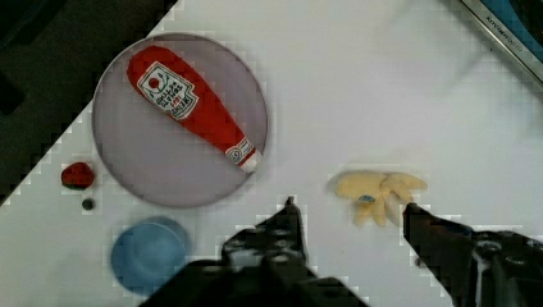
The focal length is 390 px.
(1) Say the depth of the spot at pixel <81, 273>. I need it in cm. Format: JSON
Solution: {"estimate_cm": 58.0}
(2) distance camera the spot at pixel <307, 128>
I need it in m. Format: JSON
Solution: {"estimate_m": 0.593}
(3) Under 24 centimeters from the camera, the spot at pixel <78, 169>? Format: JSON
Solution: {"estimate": false}
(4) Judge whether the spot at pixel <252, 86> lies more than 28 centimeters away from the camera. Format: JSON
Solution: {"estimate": true}
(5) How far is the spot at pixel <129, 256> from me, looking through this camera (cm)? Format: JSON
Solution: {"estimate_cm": 57.7}
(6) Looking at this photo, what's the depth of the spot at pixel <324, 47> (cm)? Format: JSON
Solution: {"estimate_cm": 59.8}
